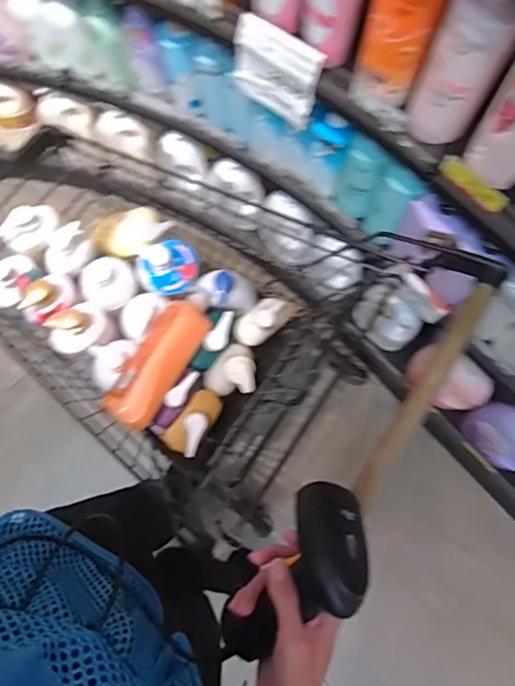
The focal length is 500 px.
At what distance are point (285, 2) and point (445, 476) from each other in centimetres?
117.4

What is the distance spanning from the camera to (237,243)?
1.677 metres

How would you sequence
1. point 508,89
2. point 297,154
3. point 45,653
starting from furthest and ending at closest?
point 297,154, point 508,89, point 45,653

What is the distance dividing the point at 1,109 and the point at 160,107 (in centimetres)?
49.1

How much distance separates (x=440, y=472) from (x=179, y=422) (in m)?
0.850

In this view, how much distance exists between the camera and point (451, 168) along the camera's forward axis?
686 mm

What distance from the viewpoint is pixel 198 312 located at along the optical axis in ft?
2.668

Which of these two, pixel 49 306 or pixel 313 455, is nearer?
pixel 49 306

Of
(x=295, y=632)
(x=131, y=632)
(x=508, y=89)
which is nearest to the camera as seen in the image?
(x=295, y=632)

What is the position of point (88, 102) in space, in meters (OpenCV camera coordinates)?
(-0.424, -0.604, 1.204)

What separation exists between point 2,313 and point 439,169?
77.7cm

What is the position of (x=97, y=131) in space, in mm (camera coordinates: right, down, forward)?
(-417, -552, 1260)

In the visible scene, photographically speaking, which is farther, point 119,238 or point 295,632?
point 119,238

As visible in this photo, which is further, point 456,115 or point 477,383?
point 477,383

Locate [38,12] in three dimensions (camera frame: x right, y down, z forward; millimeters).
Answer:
(-454, -686, 983)

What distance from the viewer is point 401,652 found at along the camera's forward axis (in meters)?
1.351

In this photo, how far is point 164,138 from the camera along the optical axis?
1207mm

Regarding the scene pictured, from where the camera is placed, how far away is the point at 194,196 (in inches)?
58.99

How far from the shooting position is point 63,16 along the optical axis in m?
0.973

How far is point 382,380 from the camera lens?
134.3 centimetres

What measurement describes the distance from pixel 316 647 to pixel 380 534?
111.4 cm

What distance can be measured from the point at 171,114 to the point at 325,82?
1.707 feet

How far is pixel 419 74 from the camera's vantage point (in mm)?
647
